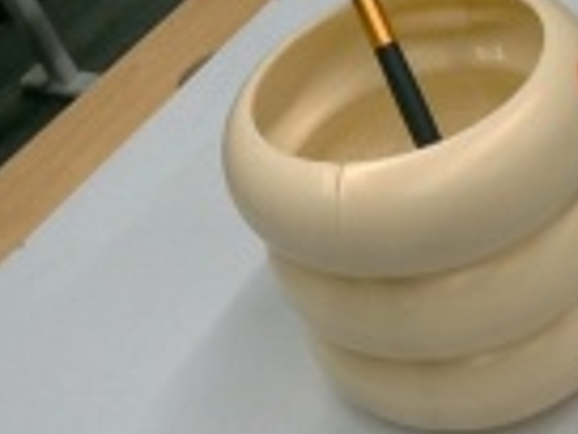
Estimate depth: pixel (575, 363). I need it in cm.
24.6 cm.
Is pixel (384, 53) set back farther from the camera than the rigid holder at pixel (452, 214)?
Yes.
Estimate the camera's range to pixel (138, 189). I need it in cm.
42.1 cm.
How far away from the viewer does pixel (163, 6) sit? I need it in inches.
87.2 in.
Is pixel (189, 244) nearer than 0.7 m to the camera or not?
Yes.
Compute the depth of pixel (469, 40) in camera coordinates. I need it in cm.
27.5 cm.
